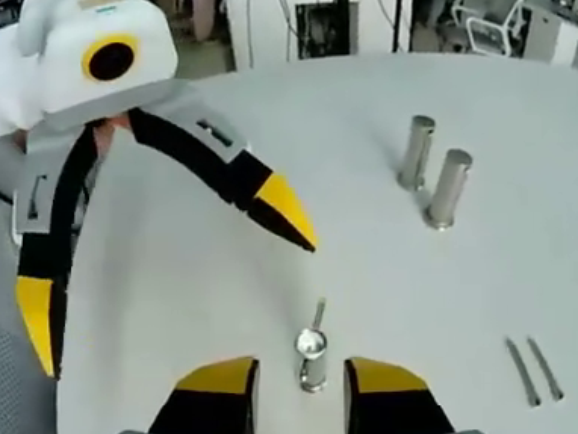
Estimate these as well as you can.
1. Looking at this photo, what's the depth of the spot at pixel 90,269?
[a] 1.08 m
[b] 0.23 m
[c] 0.50 m
[d] 0.11 m
b
2. how much deeper in the frame is the spot at pixel 327,89 than the spot at pixel 291,384
[a] 0.99 m
[b] 0.49 m
[c] 1.99 m
[d] 0.25 m
d
3. For this image, determine the depth of the spot at pixel 495,168.
[a] 0.14 m
[b] 0.28 m
b
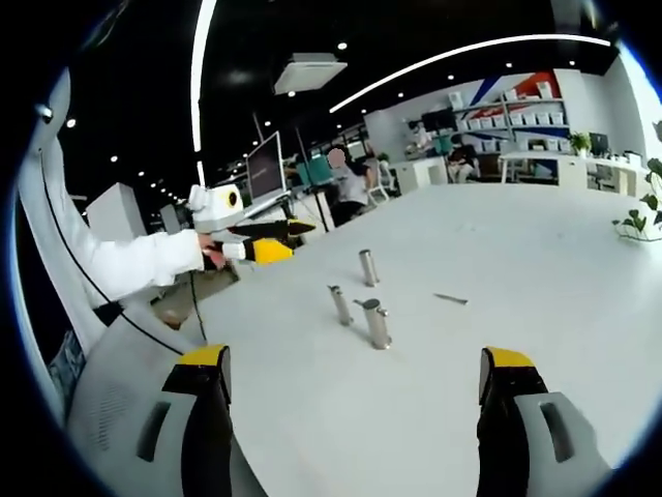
4. Looking at this photo, what's the depth of the spot at pixel 169,194?
[a] 7.72 m
[b] 16.01 m
[c] 33.20 m
[d] 3.72 m
d
5. how much deeper in the frame is the spot at pixel 471,263 than the loose cotter pin located at 450,298
[a] 0.06 m
[b] 0.09 m
[c] 0.04 m
[d] 0.02 m
a
6. For this image, determine the depth of the spot at pixel 291,127.
[a] 1.86 m
[b] 1.28 m
[c] 0.88 m
[d] 2.71 m
a
